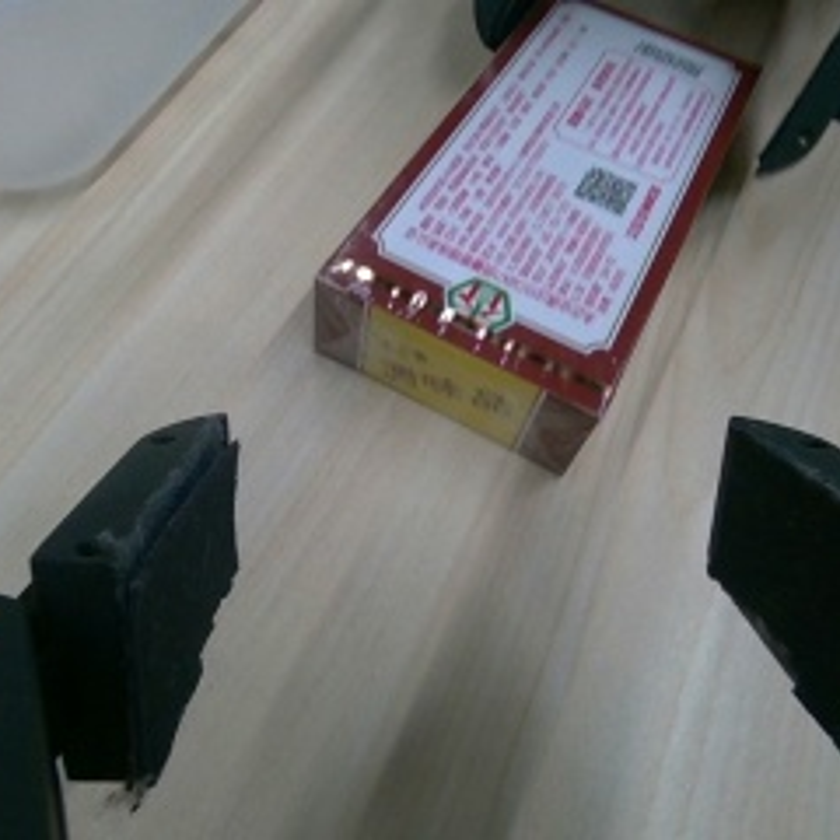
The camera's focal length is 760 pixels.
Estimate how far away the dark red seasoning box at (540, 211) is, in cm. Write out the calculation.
True span ≈ 5.8 cm
Edges: (420, 151), (668, 275)
Span in the image = √((668 − 420)² + (275 − 151)²) = 277 px
Depth = focal length × true span ÷ span in the image = 760 × 5.8 ÷ 277 = 15.9 cm
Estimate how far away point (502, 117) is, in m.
0.170
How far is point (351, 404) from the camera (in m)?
0.158
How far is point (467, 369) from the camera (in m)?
0.143
